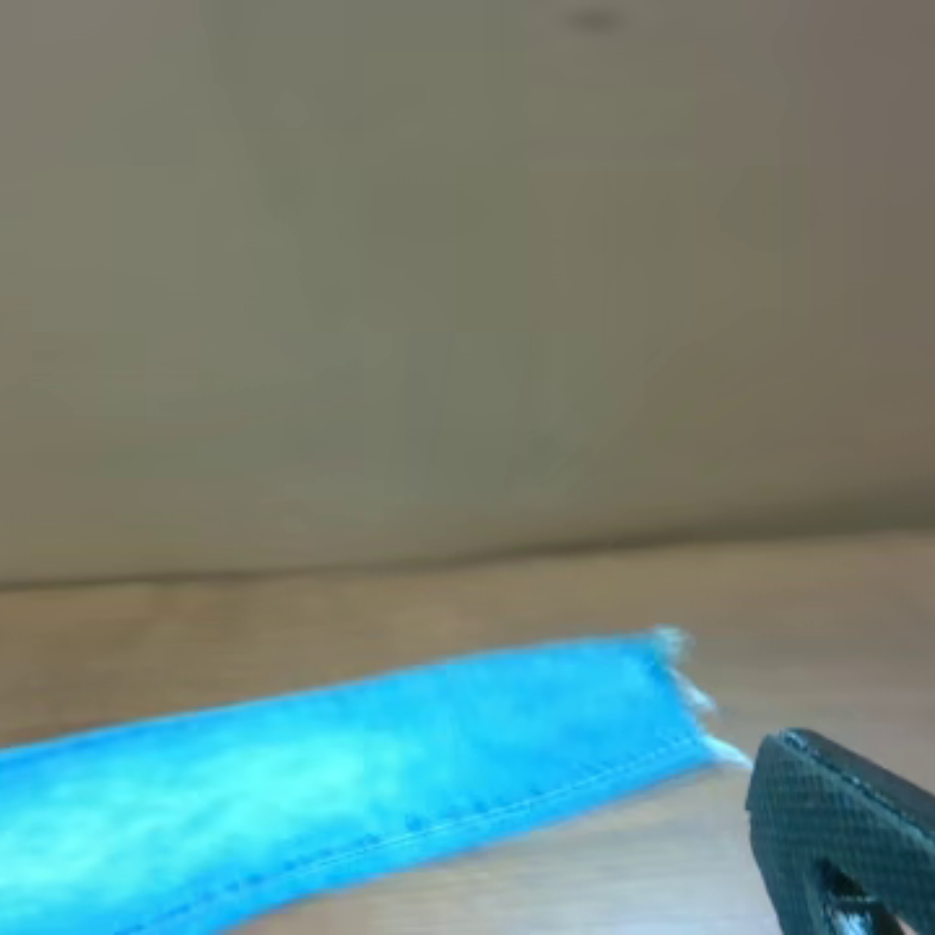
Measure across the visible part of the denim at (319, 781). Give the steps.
True span ≈ 16.3 cm
Opposite edges: (302, 695), (340, 883)
Span in the image = sqrt((340 - 302)^2 + (883 - 695)^2) = 192 px
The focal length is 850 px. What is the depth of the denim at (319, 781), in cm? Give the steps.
Depth = focal length * true span / span in the image = 850 * 16.3 / 192 = 72.2 cm
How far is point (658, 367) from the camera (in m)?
0.62
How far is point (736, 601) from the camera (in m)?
0.71
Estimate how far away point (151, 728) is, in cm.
77.6
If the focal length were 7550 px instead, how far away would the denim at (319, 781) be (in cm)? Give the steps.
Depth = focal length * true span / span in the image = 7550 * 16.3 / 192 = 641.0 cm
